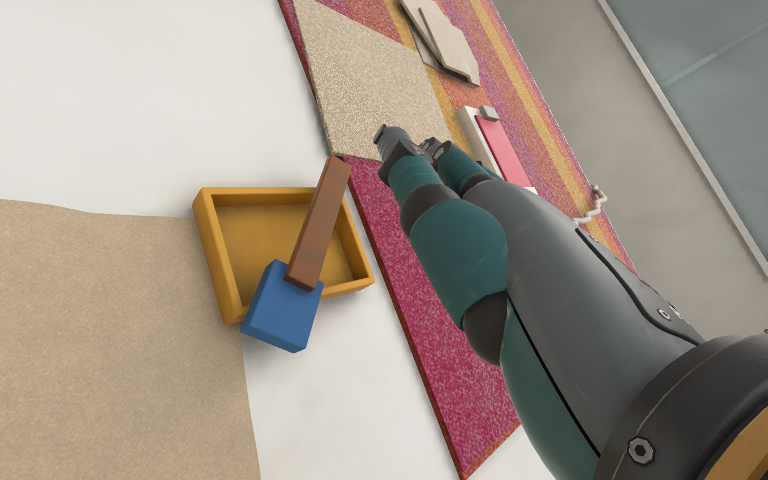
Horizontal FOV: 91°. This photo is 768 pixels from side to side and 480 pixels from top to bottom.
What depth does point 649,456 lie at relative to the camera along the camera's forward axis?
0.055m

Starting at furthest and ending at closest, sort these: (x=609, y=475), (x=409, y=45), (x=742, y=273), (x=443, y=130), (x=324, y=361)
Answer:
(x=742, y=273) → (x=409, y=45) → (x=443, y=130) → (x=324, y=361) → (x=609, y=475)

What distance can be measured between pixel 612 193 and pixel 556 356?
2.682m

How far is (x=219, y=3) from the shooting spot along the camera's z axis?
499 mm

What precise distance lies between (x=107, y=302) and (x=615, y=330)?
335 millimetres

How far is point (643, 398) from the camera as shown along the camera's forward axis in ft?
0.205

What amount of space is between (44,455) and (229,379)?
0.387 ft

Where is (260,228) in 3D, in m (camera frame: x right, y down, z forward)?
(-0.128, -0.012, 0.393)

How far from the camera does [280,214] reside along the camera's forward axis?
41.6 cm

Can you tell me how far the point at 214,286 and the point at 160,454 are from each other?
13.1cm

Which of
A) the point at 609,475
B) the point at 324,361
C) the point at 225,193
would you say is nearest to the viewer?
the point at 609,475

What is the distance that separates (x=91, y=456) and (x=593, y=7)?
9.778 feet

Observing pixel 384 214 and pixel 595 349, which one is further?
pixel 384 214

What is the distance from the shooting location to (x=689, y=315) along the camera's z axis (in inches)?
84.70

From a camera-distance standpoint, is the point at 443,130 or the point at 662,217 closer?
the point at 443,130

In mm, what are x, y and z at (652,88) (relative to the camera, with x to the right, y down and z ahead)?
(1509, -851, 2136)

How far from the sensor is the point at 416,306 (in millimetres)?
484

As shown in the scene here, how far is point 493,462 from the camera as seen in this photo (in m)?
0.475

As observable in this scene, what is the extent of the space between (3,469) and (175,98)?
1.094ft

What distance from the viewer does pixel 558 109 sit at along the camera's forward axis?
2.521 metres

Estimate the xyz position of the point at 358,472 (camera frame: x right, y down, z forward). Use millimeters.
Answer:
(-24, 220, 360)

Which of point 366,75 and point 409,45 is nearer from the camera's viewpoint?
point 366,75

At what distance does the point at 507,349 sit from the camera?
0.285 ft
